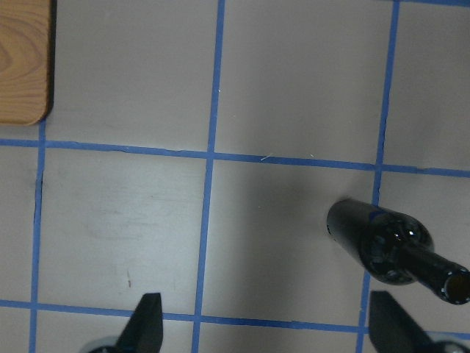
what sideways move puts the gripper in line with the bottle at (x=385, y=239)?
13.0 cm right.
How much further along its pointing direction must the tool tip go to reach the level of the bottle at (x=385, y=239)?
16.2 cm.
